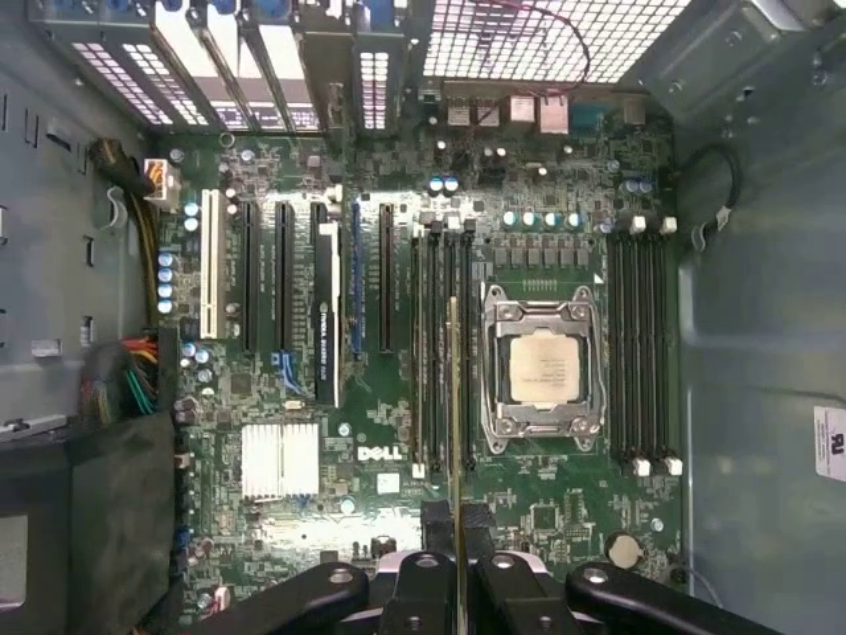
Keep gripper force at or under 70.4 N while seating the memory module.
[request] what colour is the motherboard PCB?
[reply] The motherboard PCB is green.
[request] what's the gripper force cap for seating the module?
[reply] 70.4 N
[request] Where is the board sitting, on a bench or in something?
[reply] It's mounted inside an open metal computer case.
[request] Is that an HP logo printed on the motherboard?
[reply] No, the logo printed on the board reads DELL.
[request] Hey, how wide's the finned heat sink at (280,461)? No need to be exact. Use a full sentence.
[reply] The width of the finned heat sink at (280,461) is 4cm.
